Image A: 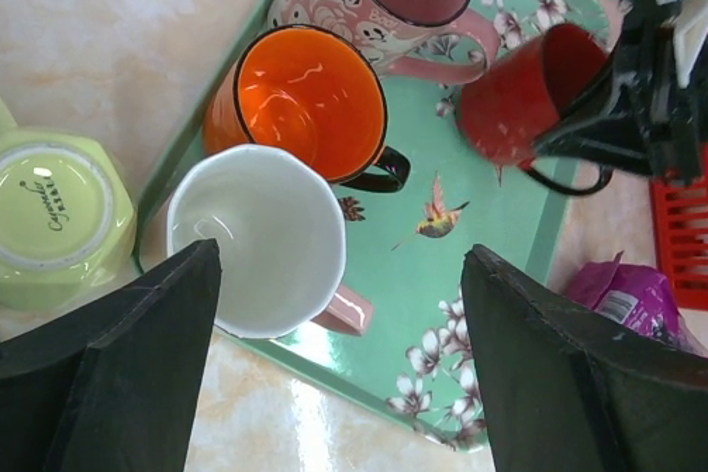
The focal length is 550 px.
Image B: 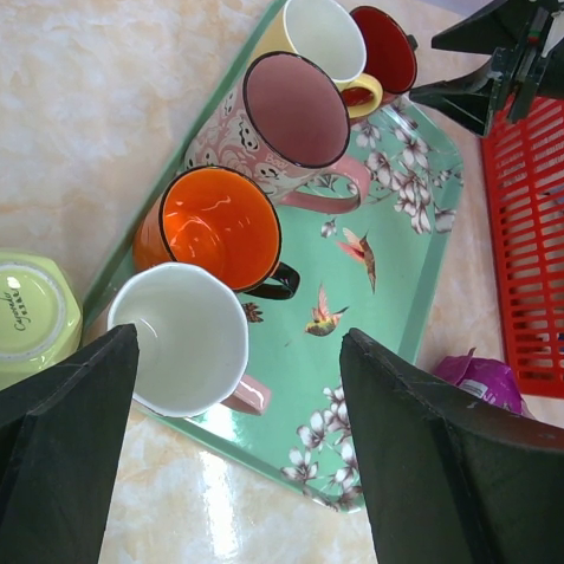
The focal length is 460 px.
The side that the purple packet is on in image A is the right.
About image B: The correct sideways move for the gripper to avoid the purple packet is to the left.
